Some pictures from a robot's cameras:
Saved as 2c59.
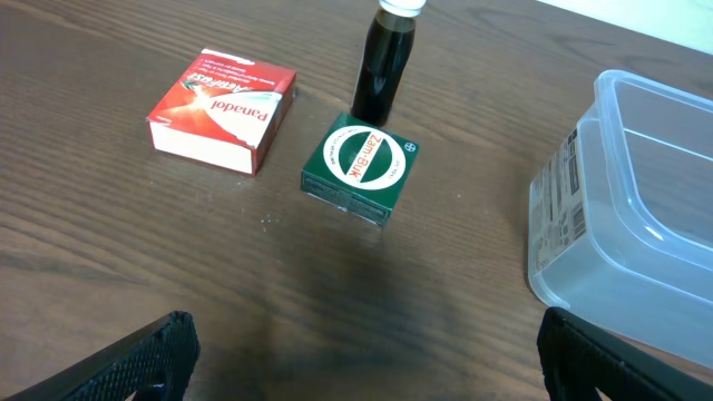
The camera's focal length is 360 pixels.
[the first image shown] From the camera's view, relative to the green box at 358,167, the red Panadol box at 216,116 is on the left.
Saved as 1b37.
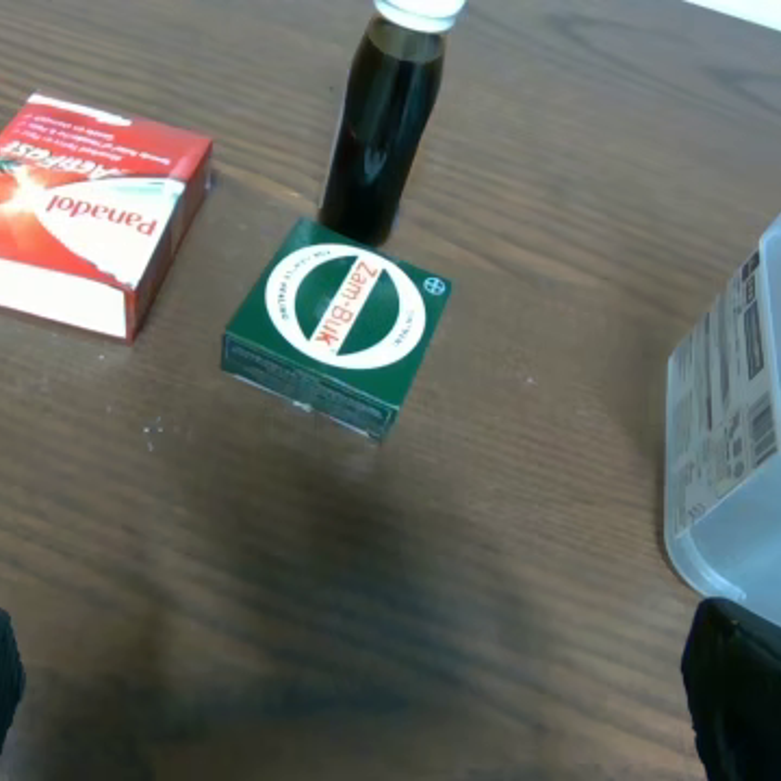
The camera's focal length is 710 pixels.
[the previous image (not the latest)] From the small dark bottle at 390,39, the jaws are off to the left as seen in the photo.
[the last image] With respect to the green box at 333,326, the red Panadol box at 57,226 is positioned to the left in the frame.
